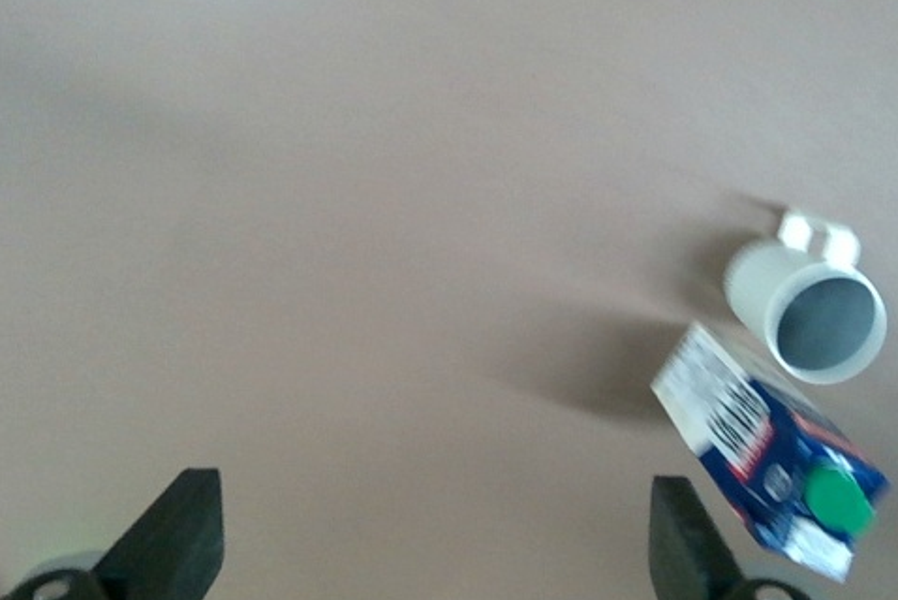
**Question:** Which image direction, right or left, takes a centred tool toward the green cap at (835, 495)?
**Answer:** right

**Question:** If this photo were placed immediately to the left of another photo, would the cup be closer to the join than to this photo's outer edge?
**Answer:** yes

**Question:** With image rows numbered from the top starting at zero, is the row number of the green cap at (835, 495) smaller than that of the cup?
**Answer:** no

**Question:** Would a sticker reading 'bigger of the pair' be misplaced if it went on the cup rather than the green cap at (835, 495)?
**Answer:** no

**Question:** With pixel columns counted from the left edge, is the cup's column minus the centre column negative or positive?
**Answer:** positive

